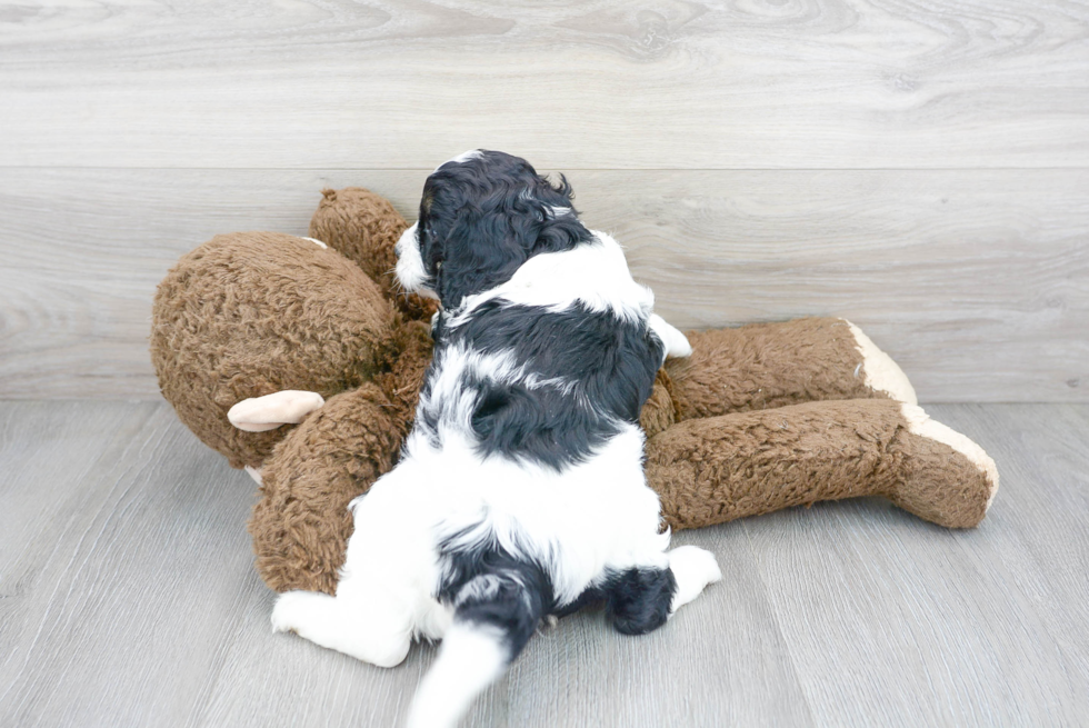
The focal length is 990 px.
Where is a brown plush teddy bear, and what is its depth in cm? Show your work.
Position in the image: (365, 361)
Edges: (151, 348), (991, 461)
Apparent span = sqrt((991 - 151)^2 + (461 - 348)^2) = 848 px
Real span ≈ 55.0 cm
Depth = focal length * real span / apparent span = 990 * 55.0 / 848 = 64.2 cm
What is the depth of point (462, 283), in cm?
59.6
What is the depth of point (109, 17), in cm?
67.6
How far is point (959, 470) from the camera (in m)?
0.638
